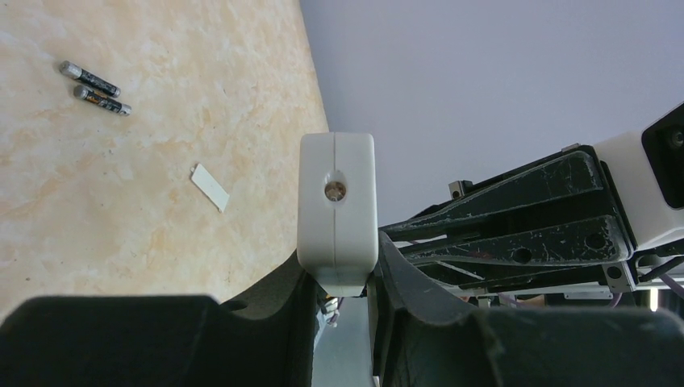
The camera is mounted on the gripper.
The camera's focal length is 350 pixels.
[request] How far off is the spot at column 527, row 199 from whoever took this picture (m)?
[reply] Maybe 0.181 m.
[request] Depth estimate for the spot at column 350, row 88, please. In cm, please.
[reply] Its depth is about 84.2 cm.
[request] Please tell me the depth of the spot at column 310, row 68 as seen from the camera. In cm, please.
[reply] Looks like 76.4 cm.
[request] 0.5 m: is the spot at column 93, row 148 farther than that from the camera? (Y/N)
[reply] N.
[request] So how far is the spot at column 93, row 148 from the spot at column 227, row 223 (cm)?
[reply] About 17.6 cm.
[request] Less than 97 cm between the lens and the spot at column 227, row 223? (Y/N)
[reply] Y.
